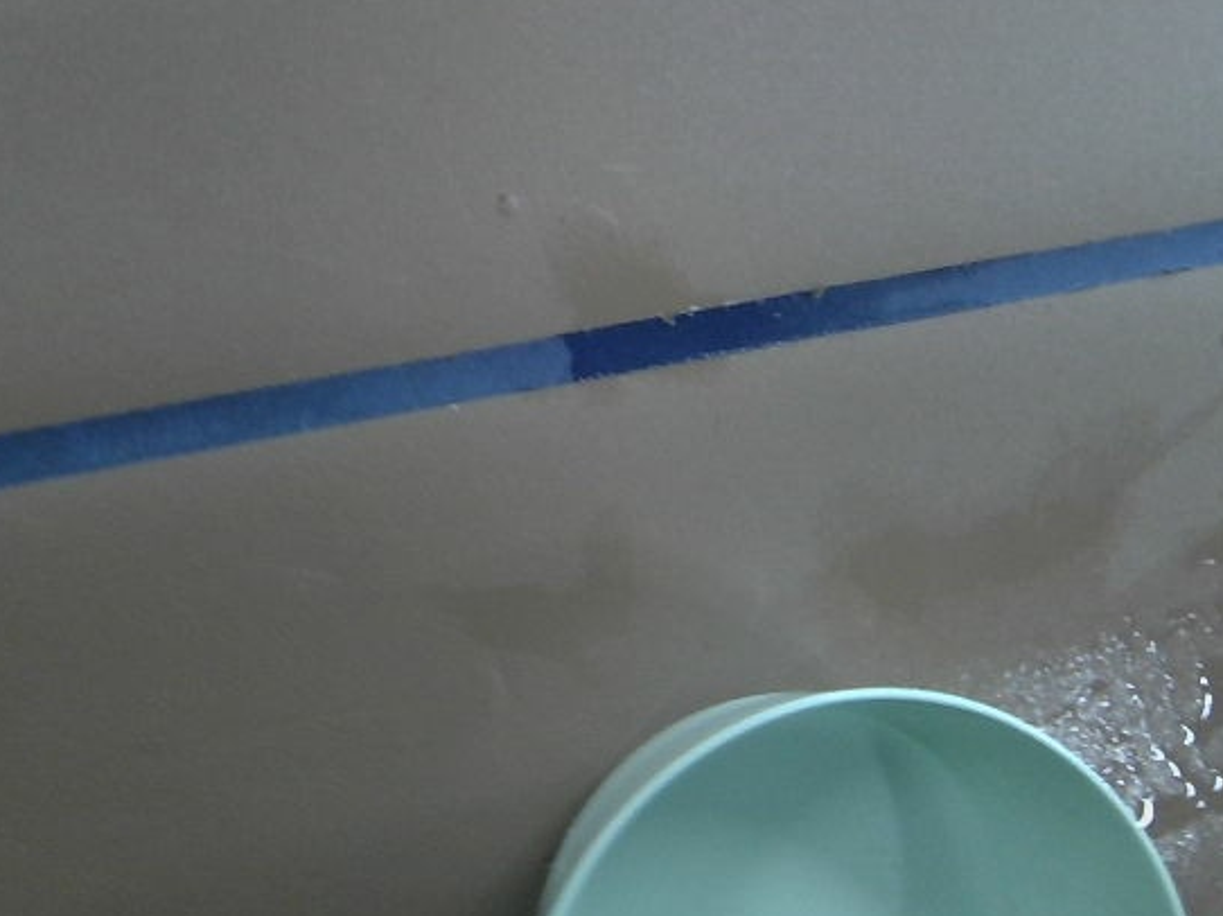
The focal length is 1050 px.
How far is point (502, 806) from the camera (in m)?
0.202
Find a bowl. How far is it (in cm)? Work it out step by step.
Position in the image: (863, 806)
Edge pixels: (585, 808), (1124, 808)
Size in pixels = 1124 - 585 = 539 px
True size ≈ 10.0 cm
Distance = focal length × true size / size in pixels = 1050 × 10.0 / 539 = 19.5 cm
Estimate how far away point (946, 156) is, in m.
0.224
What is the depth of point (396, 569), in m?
0.200
